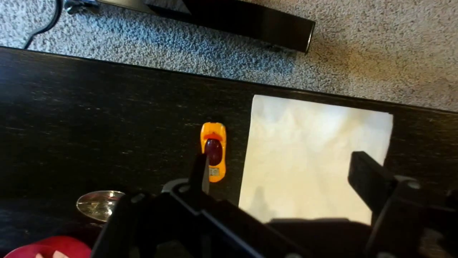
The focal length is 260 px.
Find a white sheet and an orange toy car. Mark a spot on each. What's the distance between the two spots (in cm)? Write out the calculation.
White sheet: at (306, 136), depth ≈ 31.5 cm
Orange toy car: at (212, 132), depth ≈ 30.9 cm
Offset in the image plane ≈ 11.2 cm
Depth offset = 31.5 - 30.9 = 0.6 cm
Distance = √(offset in the image plane² + depth offset²) = √(11.2² + 0.6²) = 11.2 cm
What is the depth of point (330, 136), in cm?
31.4
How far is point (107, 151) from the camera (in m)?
0.33
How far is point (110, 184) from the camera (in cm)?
33.5
